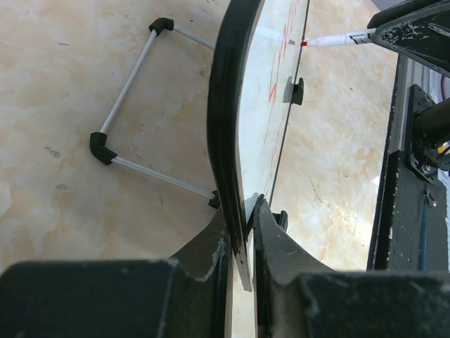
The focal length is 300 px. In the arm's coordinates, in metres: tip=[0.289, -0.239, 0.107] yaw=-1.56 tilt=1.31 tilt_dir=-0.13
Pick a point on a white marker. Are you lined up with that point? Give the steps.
White marker: at (352, 38)
Going straight down, the gripper lands at: (181, 241)
Gap right in the picture ≈ 0.085 m
Gap up in the picture ≈ 0.138 m
Picture right, in the arm's axes = (cos(yaw), sin(yaw)) = (cos(-1.56), sin(-1.56)) = (0.011, -1.000)
Picture up, in the arm's axes = (-sin(yaw), cos(yaw)) = (1.000, 0.011)
Move = gap right × picture right + gap up × picture up = 0.085 × (0.011, -1.000) + 0.138 × (1.000, 0.011) = (0.139, -0.083) m
Goal = tip + move = (0.289, -0.239) + (0.139, -0.083) = (0.428, -0.322) m
Length of the move = √(0.139² + (-0.083)²) = 0.162 m
Lined up (within 0.02 m)? 0.162 ≥ 0.02, so no
